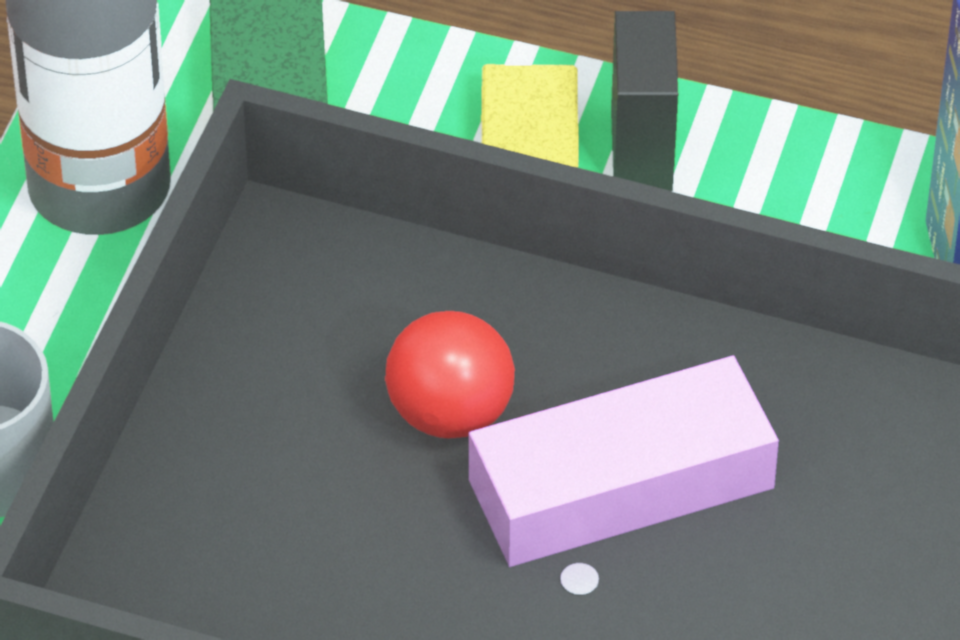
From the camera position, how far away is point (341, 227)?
2621 mm

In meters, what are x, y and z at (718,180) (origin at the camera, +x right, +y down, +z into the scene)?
(0.146, -0.085, 2.650)

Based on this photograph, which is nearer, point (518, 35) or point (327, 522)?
point (327, 522)

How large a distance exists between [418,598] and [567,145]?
33.5 cm

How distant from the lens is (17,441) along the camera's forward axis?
244.1cm

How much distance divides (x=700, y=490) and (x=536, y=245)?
0.214 metres

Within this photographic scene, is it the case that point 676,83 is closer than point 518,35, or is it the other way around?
point 676,83

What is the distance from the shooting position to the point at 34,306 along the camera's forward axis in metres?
2.584

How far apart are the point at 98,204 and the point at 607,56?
3.960 ft

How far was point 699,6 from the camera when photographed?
3785 millimetres

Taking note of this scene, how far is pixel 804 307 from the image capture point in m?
2.562

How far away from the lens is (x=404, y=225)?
103.24 inches

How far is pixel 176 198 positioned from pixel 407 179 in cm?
14.6

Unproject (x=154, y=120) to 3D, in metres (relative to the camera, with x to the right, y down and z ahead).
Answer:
(-0.193, -0.119, 2.576)

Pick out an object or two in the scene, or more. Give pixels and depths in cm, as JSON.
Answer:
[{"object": "box", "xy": [644, 97], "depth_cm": 257.9}, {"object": "coin", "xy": [579, 579], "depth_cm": 245.1}]

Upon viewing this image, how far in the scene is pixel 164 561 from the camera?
2.461 m

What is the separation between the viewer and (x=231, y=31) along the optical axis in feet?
8.835
